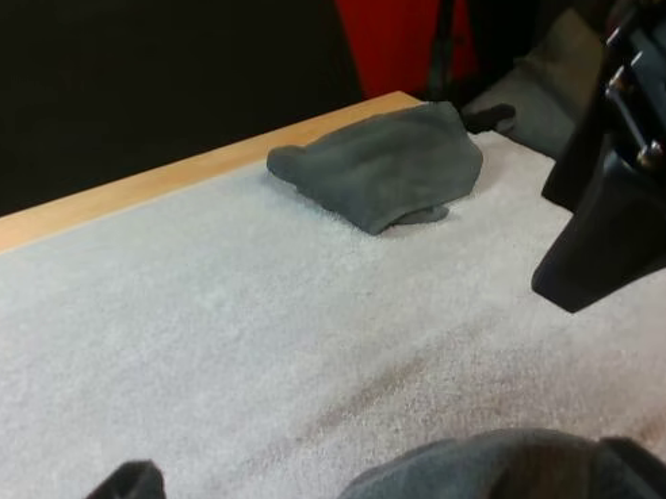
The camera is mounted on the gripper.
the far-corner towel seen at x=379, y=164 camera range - 547 millimeters
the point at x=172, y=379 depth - 436 millimeters
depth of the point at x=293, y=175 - 555 millimeters
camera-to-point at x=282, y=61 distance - 845 millimeters
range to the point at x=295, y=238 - 541 millimeters
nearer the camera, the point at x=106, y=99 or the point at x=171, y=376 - the point at x=171, y=376
